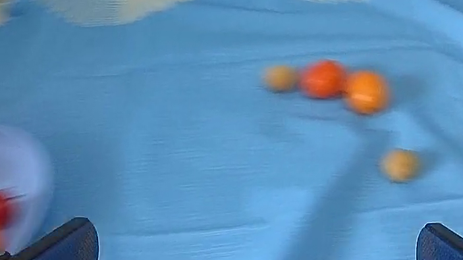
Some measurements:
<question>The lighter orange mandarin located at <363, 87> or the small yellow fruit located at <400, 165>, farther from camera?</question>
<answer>lighter orange mandarin</answer>
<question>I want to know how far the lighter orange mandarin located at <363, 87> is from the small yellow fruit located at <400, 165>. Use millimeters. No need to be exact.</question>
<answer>89</answer>
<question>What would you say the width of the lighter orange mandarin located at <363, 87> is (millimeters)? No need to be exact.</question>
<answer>39</answer>
